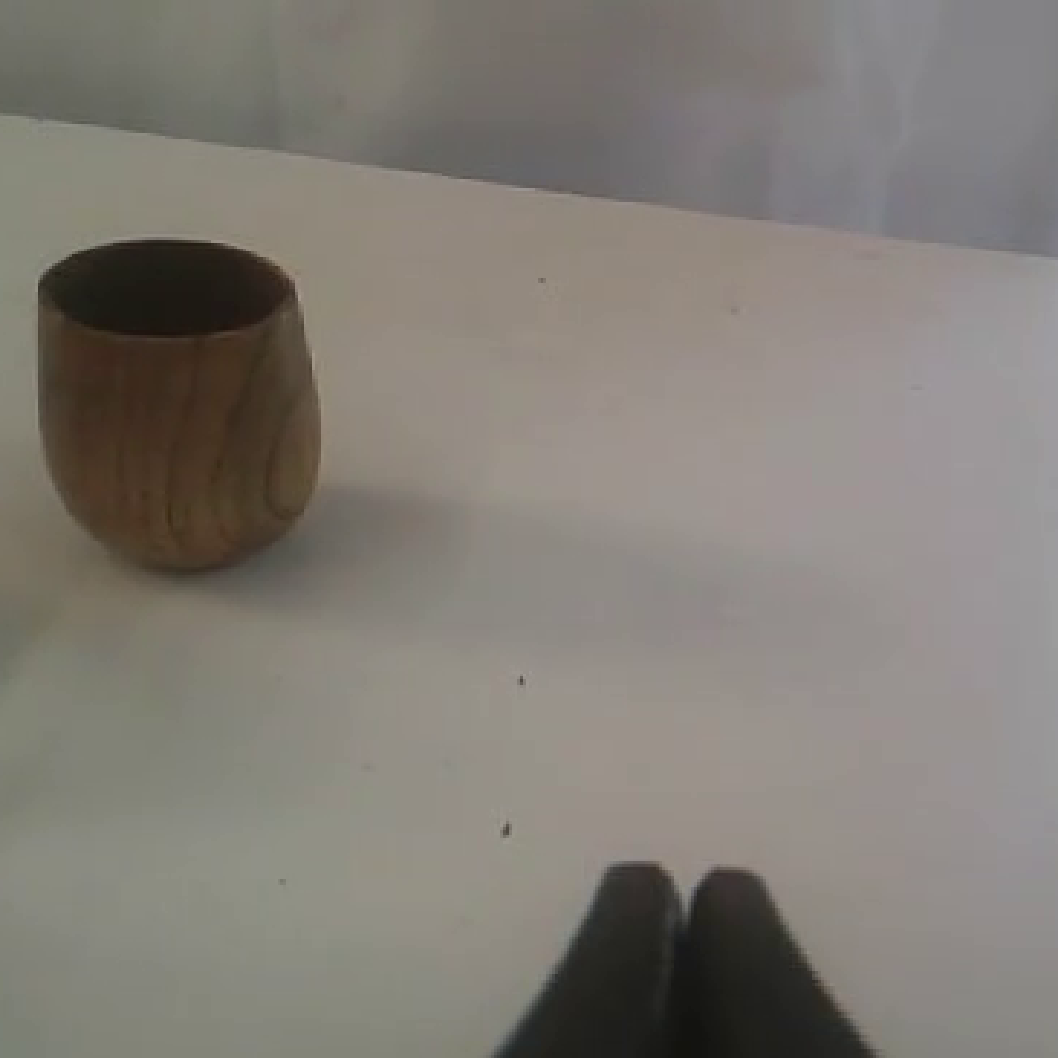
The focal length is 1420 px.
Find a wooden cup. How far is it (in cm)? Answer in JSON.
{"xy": [174, 368], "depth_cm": 37.0}
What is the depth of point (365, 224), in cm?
66.1
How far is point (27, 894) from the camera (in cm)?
32.2
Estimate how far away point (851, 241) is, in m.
0.722
